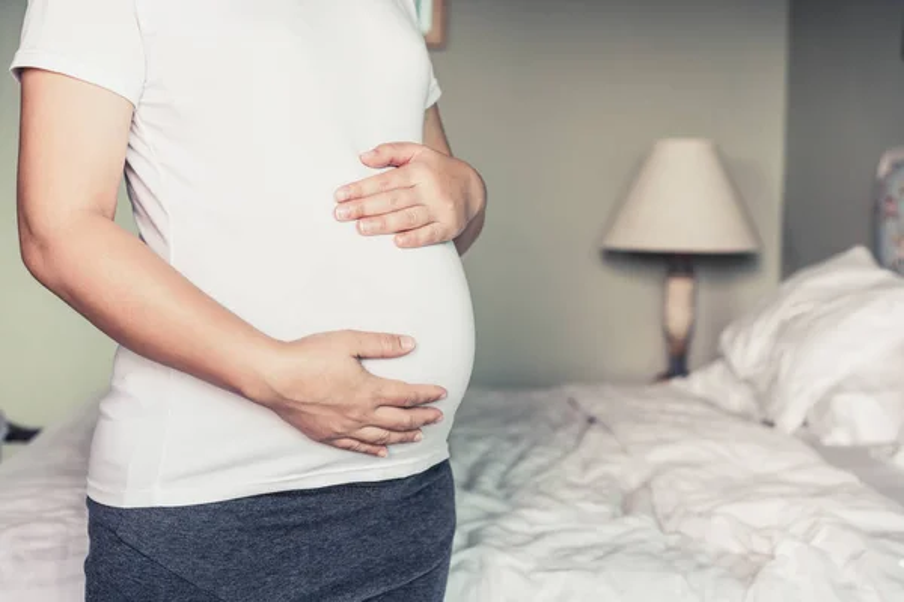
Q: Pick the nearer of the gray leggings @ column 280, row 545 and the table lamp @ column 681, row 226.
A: The gray leggings.
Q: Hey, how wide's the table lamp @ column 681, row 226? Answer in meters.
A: About 0.312 m.
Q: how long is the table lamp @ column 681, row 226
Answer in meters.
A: About 0.514 m.
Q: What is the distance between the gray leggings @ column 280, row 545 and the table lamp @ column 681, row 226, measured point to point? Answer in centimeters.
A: About 214.7 cm.
